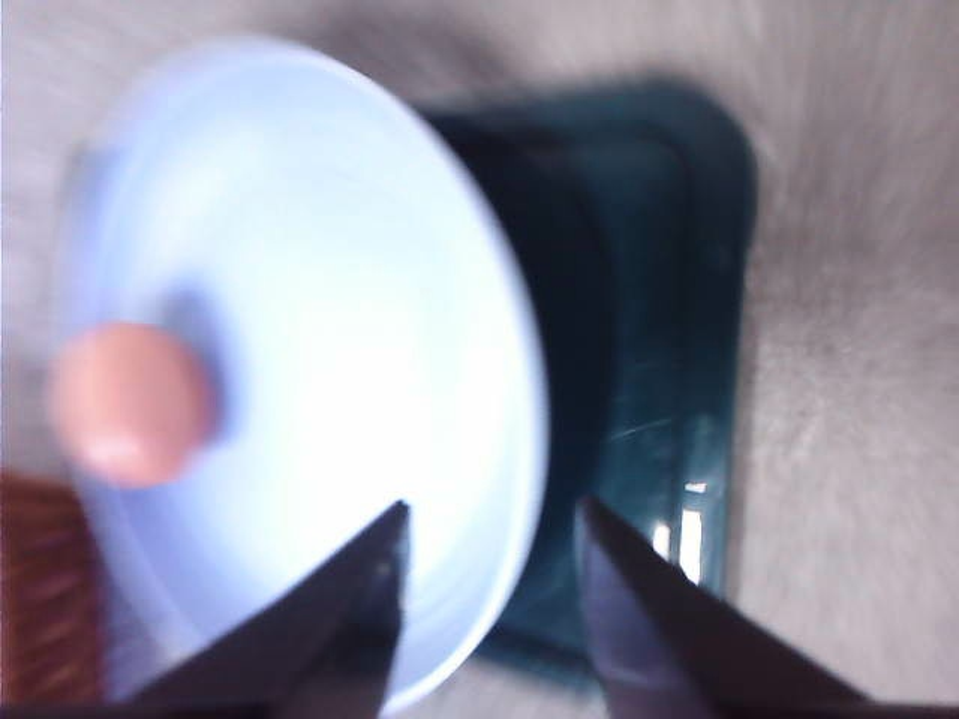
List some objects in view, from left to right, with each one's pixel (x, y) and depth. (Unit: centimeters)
brown woven basket: [51, 640]; 28.7 cm
orange ball: [131, 405]; 22.0 cm
dark green tray: [627, 214]; 17.0 cm

